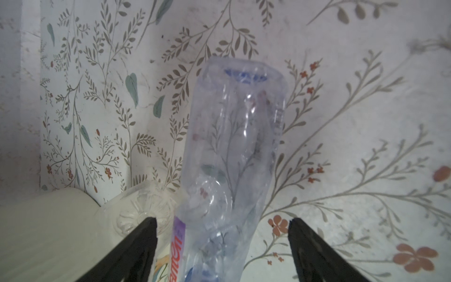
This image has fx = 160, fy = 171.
Question: Up-down offset from the TCP line to the label at (177,242), per the wrist camera?
Answer: Down by 1.1 centimetres

Question: Looking at the image, does the label at (177,242) sit to the right of the end effector?
A) Yes B) No
Answer: B

